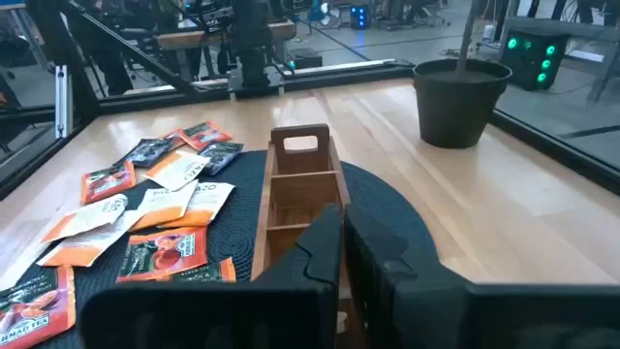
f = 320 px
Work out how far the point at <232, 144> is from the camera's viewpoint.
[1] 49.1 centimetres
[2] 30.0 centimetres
[1]
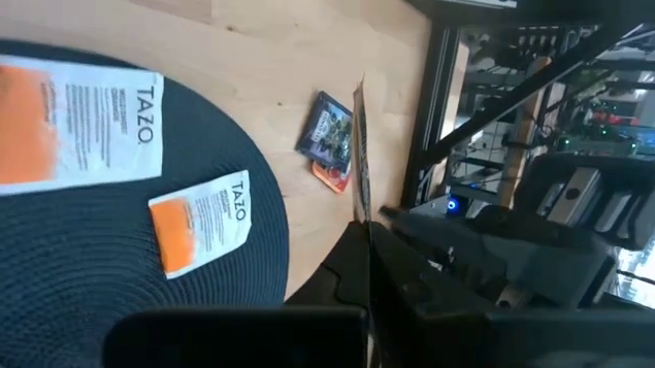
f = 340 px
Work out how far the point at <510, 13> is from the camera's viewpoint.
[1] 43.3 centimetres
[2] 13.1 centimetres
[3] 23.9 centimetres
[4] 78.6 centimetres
[1]
